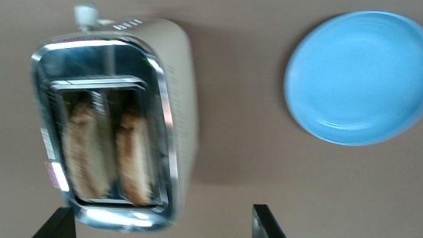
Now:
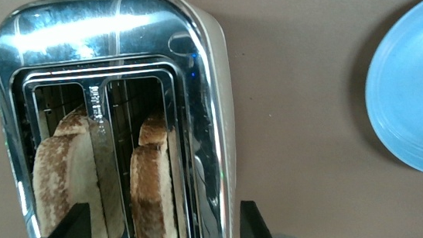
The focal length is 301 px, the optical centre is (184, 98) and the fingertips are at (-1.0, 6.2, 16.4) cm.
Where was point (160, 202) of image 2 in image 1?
[135, 159]
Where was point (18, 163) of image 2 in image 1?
[51, 135]
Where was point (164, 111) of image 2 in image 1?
[139, 108]
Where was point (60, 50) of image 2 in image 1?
[74, 70]
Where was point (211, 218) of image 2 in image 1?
[168, 169]
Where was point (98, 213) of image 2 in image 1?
[102, 165]
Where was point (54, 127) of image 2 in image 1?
[72, 115]
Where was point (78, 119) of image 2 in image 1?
[89, 112]
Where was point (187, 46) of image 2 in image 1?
[151, 72]
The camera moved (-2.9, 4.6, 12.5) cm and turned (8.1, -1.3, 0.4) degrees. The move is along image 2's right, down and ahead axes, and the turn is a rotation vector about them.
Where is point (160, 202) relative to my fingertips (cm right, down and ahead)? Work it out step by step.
In image 1: (135, 159)
Lens distortion: small, but there's too little parallax to triangulate reliably
Depth ~ 16.6 cm
Right of the camera = (x - centre x) * depth / focal length = (160 - 184) * 16.6 / 301 = -1.3 cm
Down from the camera = (y - centre y) * depth / focal length = (202 - 98) * 16.6 / 301 = 5.7 cm
From the fingertips = (right, down, depth) - fingertips = (-1.3, 5.7, 16.6) - (-1.0, 6.2, 16.4) = (-0.3, -0.5, 0.2) cm
Would the fingertips close on that exact spot? yes
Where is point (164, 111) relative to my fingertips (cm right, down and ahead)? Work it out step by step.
In image 1: (139, 108)
Lens distortion: small
With the camera's turn undone = (139, 108) rotated by (-8.1, 1.3, -0.4) degrees = (146, 151)
Disparity in y = 151 - 111 = 40 px
Pixels from centre = 151 - 98 = 53 px
Depth = (focal length * move down - pixels from centre * move ahead) / disparity = (301 * 4.6 - 53 * 12.5) / 40 = (1384.6 - 662.5) / 40 = 722.1 / 40 = 18.1 cm
Right of the camera = (x - centre x) * depth / focal length = (164 - 184) * 18.1 / 301 = -1.2 cm
Down from the camera = (y - centre y) * depth / focal length = (111 - 98) * 18.1 / 301 = 0.8 cm
From the fingertips = (right, down, depth) - fingertips = (-1.2, 0.8, 18.1) - (-1.0, 6.2, 16.4) = (-0.2, -5.4, 1.7) cm
Would the fingertips close on that exact spot? no
